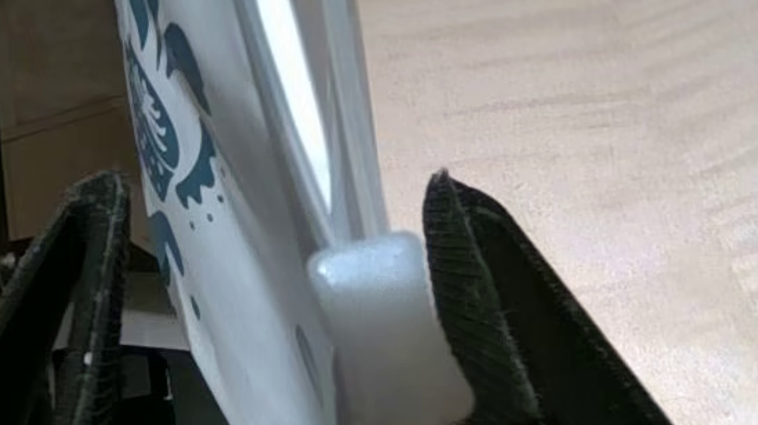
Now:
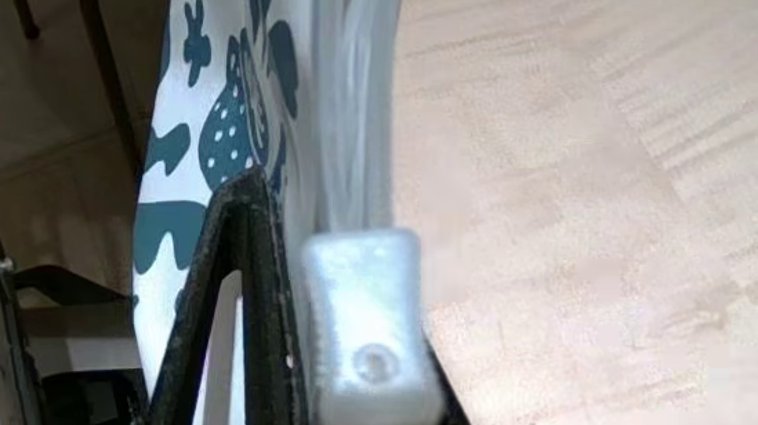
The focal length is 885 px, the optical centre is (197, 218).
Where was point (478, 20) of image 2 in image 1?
[544, 75]
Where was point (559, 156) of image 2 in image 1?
[620, 276]
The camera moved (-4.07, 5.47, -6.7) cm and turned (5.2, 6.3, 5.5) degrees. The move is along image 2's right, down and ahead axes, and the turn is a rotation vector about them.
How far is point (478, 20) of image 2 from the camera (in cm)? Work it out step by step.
Same point in image 1: (544, 75)
Lens distortion: small
Corrected for the turn = (544, 75) rotated by (-5.2, -6.3, -5.5) degrees = (422, 133)
Shift in y = 133 - 20 = 113 px
Pixels from centre = 133 - 218 = -85 px
Depth = (focal length · move down - pixels from centre · move ahead) / shift = (885 · 5.47 - (-85) · (-6.7)) / 113 = (4840.95 - 569.5) / 113 = 4271.45 / 113 = 37.8 cm
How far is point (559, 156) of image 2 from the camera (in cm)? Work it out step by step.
Same point in image 1: (620, 276)
Lens distortion: small
Corrected for the turn = (620, 276) rotated by (-5.2, -6.3, -5.5) degrees = (516, 318)
Shift in y = 318 - 156 = 162 px
Pixels from centre = 318 - 218 = 100 px
Depth = (focal length · move down - pixels from centre · move ahead) / shift = (885 · 5.47 - 100 · (-6.7)) / 162 = (4840.95 - (-670)) / 162 = 5510.95 / 162 = 34.0 cm
